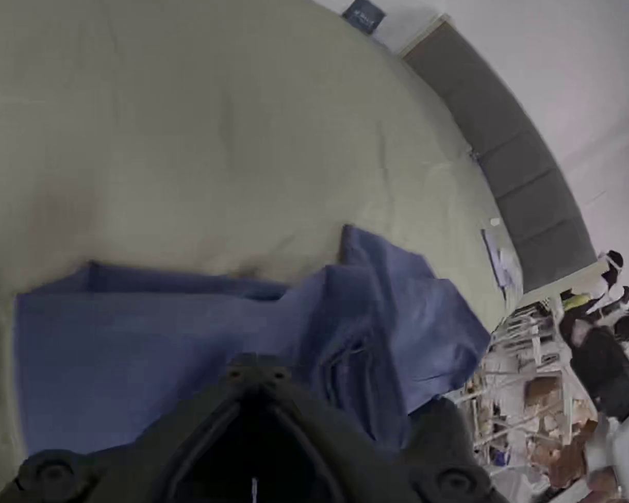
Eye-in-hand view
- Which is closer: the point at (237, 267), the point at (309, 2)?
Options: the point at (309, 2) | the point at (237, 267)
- the point at (237, 267)
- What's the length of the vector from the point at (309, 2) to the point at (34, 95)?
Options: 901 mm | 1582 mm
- 901 mm
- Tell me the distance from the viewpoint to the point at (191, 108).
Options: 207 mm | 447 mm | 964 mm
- 207 mm
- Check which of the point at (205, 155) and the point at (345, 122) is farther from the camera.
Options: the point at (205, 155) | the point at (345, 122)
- the point at (345, 122)
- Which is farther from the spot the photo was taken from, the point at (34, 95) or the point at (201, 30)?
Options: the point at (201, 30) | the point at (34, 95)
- the point at (201, 30)
